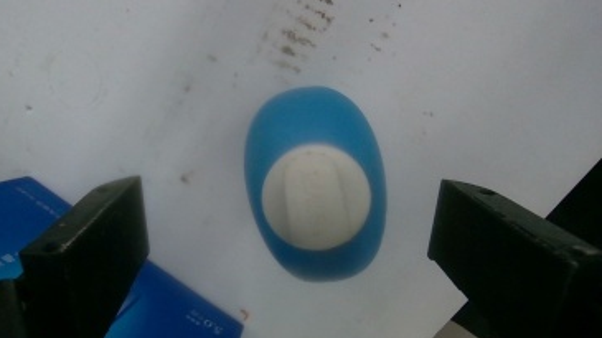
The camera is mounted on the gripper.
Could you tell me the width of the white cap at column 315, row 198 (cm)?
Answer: Approximately 3.3 centimetres.
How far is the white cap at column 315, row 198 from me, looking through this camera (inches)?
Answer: Approximately 4.0 inches.
